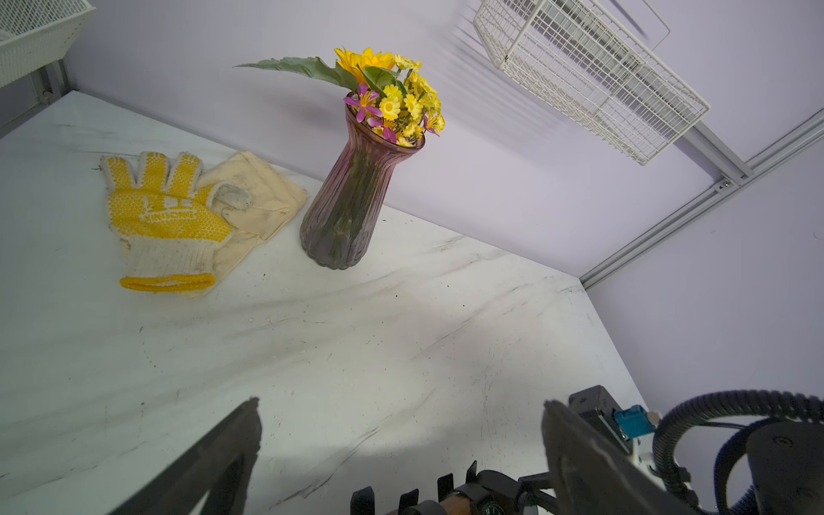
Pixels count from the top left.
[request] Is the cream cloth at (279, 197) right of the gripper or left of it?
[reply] left
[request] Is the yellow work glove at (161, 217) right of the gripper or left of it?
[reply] left
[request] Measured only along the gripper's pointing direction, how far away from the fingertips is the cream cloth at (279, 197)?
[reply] around 38.1 cm
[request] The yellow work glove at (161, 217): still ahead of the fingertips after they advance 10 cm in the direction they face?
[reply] yes
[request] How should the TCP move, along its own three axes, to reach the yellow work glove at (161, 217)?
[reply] left 27.8 cm, down 2.6 cm, forward 25.1 cm
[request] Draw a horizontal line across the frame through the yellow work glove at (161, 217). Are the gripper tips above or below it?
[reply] below
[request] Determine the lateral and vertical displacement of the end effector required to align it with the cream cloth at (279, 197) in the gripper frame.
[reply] left 19.8 cm, down 4.3 cm
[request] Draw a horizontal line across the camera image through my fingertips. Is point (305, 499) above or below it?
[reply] below
